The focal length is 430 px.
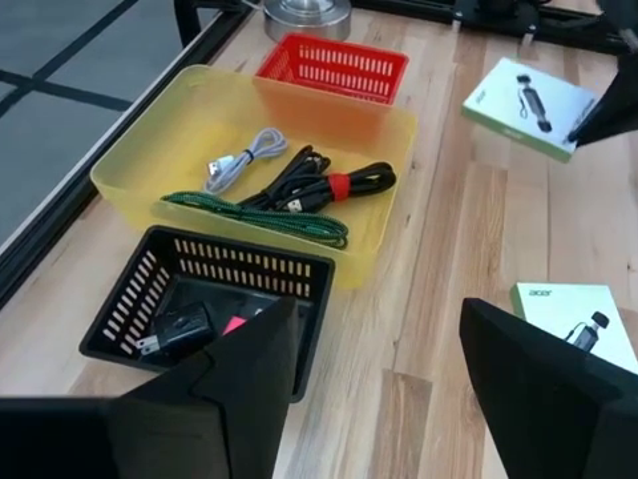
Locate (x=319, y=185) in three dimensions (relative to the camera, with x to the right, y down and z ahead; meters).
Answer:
(0.001, -0.051, 0.415)

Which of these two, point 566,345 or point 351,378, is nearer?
point 566,345

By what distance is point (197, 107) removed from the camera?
0.49 metres

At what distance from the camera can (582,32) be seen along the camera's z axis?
2.025 feet

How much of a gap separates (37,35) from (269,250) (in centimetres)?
258.9

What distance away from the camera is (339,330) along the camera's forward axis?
0.36 metres

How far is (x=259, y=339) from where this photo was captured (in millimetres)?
81

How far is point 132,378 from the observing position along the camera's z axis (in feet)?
1.09

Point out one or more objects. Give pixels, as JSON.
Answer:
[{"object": "silver cable", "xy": [238, 159]}, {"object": "red-and-black cable", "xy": [327, 184]}]

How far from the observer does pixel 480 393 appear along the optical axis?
0.09 meters

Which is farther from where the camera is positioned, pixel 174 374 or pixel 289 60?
pixel 289 60

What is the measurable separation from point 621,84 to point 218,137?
1.296 ft

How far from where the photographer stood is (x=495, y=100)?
1.430 feet

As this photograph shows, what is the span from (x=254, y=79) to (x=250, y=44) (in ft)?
0.63

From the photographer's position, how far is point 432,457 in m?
0.30

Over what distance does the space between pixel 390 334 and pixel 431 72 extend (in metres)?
0.39

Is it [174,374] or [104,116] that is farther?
[104,116]

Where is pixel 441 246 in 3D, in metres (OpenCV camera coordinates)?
(0.118, 0.007, 0.407)
